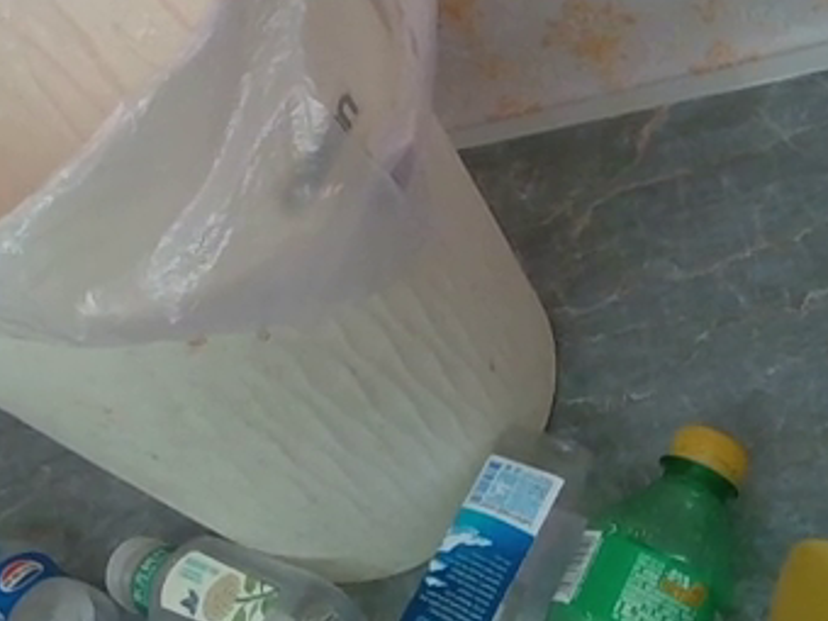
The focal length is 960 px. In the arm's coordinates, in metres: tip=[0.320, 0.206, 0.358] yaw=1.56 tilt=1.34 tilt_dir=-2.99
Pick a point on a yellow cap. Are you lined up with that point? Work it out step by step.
Yellow cap: at (705, 444)
Going straight down, the gripper lands: below the picture
Error right in the picture ≈ 0.008 m
Error up in the picture ≈ 0.183 m
Picture right, in the arm's axes = (cos(yaw), sin(yaw)) = (cos(1.56), sin(1.56)) = (0.011, 1.000)
Picture up, in the arm's axes = (-sin(yaw), cos(yaw)) = (-1.000, 0.011)
Move = error right · picture right + error up · picture up = 0.008 · (0.011, 1.000) + 0.183 · (-1.000, 0.011) = (-0.183, 0.010) m
Goal = tip + move = (0.320, 0.206) + (-0.183, 0.010) = (0.137, 0.216) m
Length of the move = √((-0.183)² + 0.010²) = 0.183 m
Lined up (within 0.02 m)? 0.183 ≥ 0.02, so no
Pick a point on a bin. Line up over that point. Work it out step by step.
Bin: at (147, 188)
Going straight down, the gripper lands: below the picture
Error right in the picture ≈ -0.090 m
Error up in the picture ≈ 0.174 m
Picture right, in the arm's axes = (cos(yaw), sin(yaw)) = (cos(1.56), sin(1.56)) = (0.011, 1.000)
Picture up, in the arm's axes = (-sin(yaw), cos(yaw)) = (-1.000, 0.011)
Move = error right · picture right + error up · picture up = -0.090 · (0.011, 1.000) + 0.174 · (-1.000, 0.011) = (-0.175, -0.088) m
Goal = tip + move = (0.320, 0.206) + (-0.175, -0.088) = (0.145, 0.118) m
Length of the move = √((-0.175)² + (-0.088)²) = 0.196 m
Lined up before moving (within 0.02 m)? 0.196 ≥ 0.02, so no
